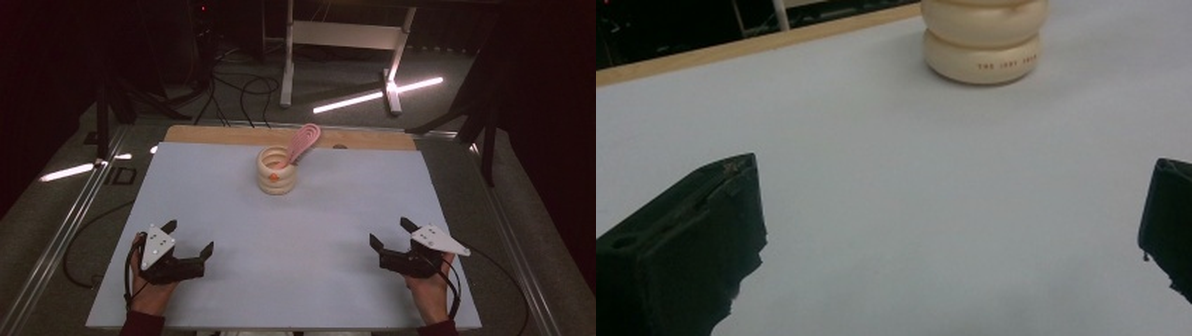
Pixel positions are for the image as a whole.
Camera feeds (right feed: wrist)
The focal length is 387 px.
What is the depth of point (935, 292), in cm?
17.9
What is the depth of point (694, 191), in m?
0.07
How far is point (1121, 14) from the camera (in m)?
0.42
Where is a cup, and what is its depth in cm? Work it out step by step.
Pixel: (989, 14)
Opposite edges: (923, 14), (1045, 14)
Size in the image = 1045 − 923 = 122 px
True size ≈ 9.3 cm
Distance = focal length × true size ÷ size in the image = 387 × 9.3 ÷ 122 = 29.5 cm
